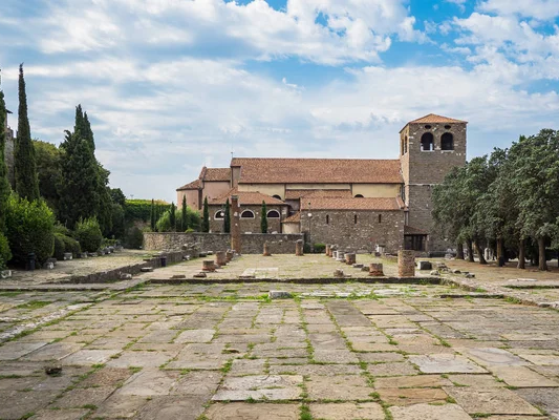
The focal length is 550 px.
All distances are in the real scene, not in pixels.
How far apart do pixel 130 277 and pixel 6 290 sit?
481 cm

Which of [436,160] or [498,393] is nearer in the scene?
[498,393]

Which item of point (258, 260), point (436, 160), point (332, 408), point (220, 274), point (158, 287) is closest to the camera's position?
point (332, 408)

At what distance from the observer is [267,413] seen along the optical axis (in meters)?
3.84

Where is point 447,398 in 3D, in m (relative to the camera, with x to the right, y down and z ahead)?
(1.27, 1.43, 4.12)

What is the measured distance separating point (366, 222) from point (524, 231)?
23019 millimetres

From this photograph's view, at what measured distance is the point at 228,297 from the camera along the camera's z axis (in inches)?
425

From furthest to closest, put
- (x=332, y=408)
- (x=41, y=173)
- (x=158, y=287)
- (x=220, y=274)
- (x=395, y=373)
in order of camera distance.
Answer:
(x=41, y=173), (x=220, y=274), (x=158, y=287), (x=395, y=373), (x=332, y=408)

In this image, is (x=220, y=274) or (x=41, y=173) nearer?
(x=220, y=274)

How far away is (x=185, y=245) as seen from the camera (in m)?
41.9

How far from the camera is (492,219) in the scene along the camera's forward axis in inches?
999

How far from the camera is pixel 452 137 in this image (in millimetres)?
47419

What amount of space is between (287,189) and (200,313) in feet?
141

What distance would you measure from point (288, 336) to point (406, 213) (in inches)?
1683

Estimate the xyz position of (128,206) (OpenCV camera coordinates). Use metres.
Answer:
(-15.37, -0.37, 55.95)

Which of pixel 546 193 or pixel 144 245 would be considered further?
pixel 144 245

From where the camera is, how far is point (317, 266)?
24.6 meters

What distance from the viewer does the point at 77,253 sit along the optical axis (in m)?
30.2

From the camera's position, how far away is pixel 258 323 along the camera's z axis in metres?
7.60

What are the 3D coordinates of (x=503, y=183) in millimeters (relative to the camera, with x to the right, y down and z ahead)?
(10022, -1194, 24227)

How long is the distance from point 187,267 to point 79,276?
996 centimetres

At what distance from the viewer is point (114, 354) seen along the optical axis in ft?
18.7

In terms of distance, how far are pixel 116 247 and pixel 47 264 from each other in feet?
68.6
